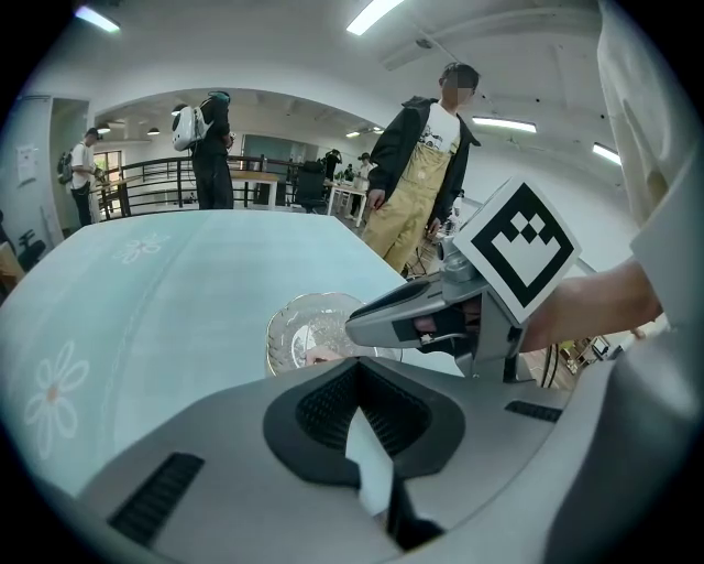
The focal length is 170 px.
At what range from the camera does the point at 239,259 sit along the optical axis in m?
0.300

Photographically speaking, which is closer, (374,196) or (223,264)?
(223,264)

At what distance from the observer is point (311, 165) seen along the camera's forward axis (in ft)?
8.075

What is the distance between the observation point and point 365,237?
85.0 centimetres

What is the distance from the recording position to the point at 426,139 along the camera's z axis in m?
0.642

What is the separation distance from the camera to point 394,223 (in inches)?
31.07

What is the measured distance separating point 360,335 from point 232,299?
0.674 ft

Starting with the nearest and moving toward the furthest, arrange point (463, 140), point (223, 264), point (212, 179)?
point (223, 264) → point (463, 140) → point (212, 179)

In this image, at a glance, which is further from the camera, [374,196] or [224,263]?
[374,196]

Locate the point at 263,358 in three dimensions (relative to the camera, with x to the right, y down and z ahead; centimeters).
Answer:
(-10.3, 9.0, 16.6)

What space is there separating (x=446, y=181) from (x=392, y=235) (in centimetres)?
47.2

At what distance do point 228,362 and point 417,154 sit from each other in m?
0.994

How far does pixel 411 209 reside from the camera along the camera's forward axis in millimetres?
771

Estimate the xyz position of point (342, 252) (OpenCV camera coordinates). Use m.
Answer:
(-0.030, -0.073, 0.443)

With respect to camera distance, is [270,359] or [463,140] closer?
[270,359]

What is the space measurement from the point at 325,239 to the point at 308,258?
0.446 ft

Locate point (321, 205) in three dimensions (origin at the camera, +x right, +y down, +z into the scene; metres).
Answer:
(-0.521, -1.213, 2.539)

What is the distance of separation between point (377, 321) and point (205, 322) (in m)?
0.220

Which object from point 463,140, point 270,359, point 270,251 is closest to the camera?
point 270,359

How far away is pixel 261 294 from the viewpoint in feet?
0.802

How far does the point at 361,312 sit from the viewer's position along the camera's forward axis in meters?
0.147

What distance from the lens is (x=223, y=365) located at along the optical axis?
0.143 m

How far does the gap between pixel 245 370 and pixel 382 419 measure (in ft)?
0.492
